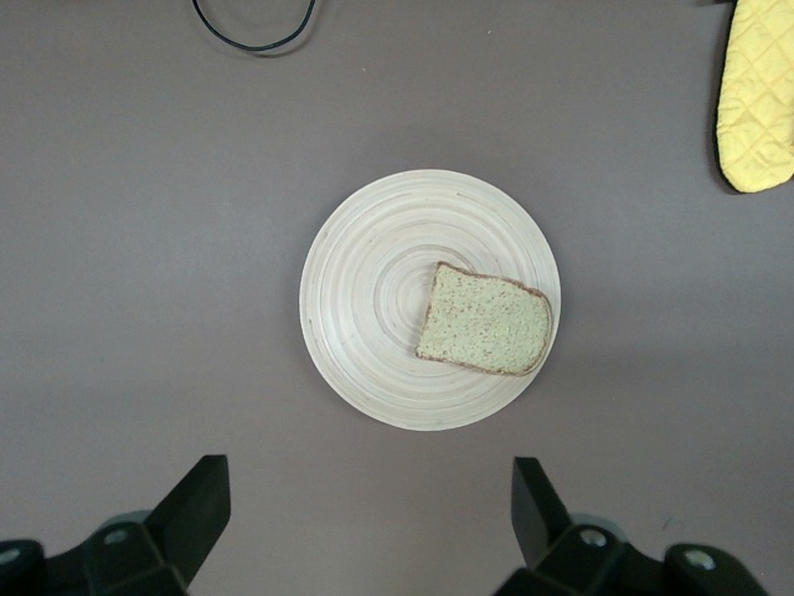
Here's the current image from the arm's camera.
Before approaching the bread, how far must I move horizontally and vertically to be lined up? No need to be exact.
109 mm to the right; 6 mm up
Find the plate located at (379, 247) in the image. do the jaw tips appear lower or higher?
lower
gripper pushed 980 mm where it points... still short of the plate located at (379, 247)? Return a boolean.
false
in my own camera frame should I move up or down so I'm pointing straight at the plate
up
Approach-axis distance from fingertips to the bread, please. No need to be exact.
about 394 mm
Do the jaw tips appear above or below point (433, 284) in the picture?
below
